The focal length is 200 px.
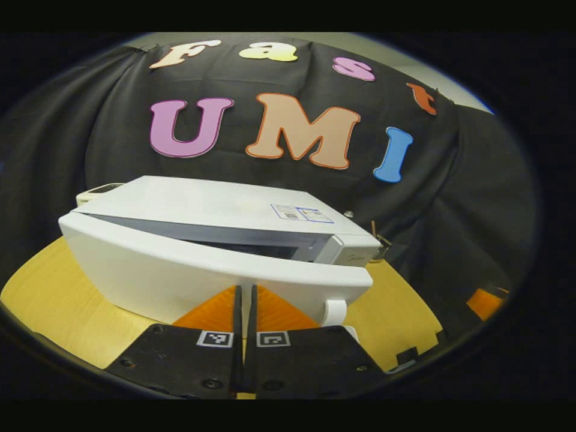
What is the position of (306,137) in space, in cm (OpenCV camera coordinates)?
(6.9, -28.1, 56.1)

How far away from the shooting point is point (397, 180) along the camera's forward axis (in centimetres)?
62.3

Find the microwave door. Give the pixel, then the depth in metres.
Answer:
(203,273), 0.124 metres

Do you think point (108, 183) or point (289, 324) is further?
point (108, 183)

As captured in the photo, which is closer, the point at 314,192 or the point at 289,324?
the point at 289,324

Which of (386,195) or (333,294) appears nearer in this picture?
(333,294)

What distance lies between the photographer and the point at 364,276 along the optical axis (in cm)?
16.0

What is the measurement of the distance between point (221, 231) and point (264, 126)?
48.5 cm

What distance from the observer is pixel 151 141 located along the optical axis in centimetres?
49.0

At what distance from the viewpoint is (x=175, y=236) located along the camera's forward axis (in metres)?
0.161

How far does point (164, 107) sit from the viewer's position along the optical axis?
0.444 metres

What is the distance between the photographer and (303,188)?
63.8 cm

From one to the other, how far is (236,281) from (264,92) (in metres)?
0.606

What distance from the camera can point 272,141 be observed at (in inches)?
21.81

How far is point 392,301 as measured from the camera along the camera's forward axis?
41.2 centimetres

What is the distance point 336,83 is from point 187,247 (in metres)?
0.707

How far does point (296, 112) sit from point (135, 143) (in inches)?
22.59

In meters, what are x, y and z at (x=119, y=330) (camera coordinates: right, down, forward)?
(-0.249, 0.210, 0.156)
